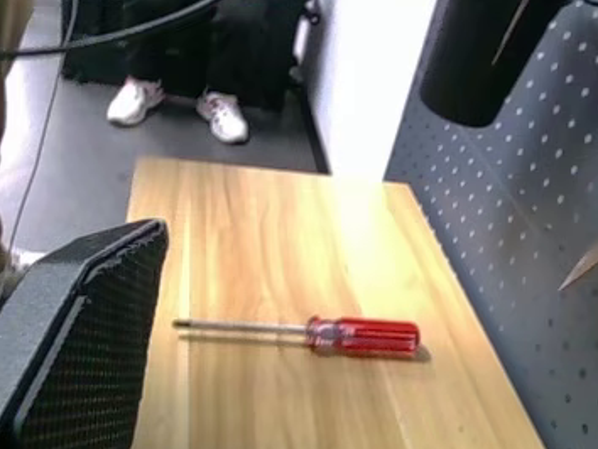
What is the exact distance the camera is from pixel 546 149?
1.557ft

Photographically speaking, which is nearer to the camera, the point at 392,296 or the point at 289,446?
the point at 289,446

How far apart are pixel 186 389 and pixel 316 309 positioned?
132mm

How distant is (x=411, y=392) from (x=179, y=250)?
221mm

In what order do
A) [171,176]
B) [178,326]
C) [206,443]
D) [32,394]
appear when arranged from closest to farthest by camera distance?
1. [32,394]
2. [206,443]
3. [178,326]
4. [171,176]

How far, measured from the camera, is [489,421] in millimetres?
463

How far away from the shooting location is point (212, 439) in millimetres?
405

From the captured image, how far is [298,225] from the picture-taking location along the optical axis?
24.70 inches

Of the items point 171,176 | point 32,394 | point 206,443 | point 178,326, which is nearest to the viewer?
point 32,394

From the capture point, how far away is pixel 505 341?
1.708ft

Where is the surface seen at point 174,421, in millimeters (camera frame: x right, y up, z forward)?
(-74, -118, 412)

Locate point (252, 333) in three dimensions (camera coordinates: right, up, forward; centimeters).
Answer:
(-3.3, -7.8, 49.2)

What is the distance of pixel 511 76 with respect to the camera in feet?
1.387

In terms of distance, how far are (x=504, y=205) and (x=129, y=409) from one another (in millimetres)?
491

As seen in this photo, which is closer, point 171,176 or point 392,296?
point 392,296

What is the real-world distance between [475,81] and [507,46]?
3.1 centimetres

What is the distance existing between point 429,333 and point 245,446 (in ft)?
0.617

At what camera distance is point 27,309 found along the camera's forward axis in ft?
0.235

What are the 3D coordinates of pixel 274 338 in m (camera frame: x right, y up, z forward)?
(-0.017, -0.082, 0.492)

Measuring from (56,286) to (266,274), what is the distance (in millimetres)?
480

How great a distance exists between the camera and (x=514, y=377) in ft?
1.648

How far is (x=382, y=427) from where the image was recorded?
44.0 cm
